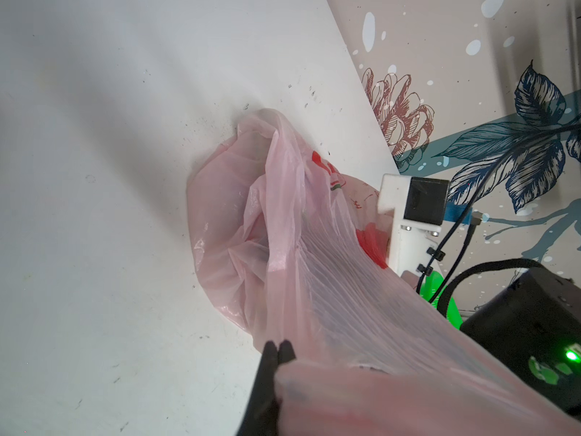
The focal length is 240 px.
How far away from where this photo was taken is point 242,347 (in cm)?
25.3

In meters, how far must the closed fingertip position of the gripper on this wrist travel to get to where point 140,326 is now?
0.148

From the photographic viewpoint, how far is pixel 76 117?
0.172m

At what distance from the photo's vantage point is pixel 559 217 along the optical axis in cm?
62.0

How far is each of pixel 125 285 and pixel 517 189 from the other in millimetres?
804

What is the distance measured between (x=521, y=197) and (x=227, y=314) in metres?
0.741

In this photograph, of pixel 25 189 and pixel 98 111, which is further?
pixel 98 111

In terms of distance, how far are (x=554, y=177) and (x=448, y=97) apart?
0.284 m

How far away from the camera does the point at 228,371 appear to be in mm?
238

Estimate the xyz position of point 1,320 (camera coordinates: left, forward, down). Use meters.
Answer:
(0.170, 0.135, 0.056)

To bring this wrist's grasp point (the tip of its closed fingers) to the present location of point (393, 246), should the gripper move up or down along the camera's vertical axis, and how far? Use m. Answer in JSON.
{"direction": "up", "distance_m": 0.028}

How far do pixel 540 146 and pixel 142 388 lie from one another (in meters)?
0.782

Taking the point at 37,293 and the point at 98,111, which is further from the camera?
the point at 98,111

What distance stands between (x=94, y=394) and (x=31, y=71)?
0.695 ft

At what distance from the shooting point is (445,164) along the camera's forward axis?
0.644 meters

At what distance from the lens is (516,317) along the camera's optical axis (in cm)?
14.7

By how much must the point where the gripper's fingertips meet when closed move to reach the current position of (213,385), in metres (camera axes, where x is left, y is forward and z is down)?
(0.065, 0.130, 0.095)

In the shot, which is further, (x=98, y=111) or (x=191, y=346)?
(x=191, y=346)

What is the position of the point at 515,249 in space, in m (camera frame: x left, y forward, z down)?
(-0.613, 0.713, 0.079)

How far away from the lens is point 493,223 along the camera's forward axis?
69.3 centimetres

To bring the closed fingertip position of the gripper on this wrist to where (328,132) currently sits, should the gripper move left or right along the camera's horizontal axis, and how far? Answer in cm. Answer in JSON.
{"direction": "right", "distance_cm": 7.3}

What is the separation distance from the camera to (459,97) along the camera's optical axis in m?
0.547

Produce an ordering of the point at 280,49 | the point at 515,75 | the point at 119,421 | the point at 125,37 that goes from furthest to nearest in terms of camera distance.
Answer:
1. the point at 515,75
2. the point at 280,49
3. the point at 125,37
4. the point at 119,421

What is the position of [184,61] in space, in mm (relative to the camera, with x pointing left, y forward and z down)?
(111, 245, -152)

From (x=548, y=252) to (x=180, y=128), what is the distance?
2.990ft

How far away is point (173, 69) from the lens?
235 mm

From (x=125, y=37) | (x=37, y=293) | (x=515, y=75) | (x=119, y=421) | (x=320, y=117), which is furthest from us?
(x=515, y=75)
